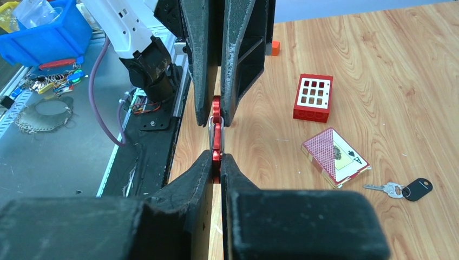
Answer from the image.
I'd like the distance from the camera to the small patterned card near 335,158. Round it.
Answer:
38 centimeters
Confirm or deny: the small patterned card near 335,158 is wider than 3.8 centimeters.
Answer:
Yes
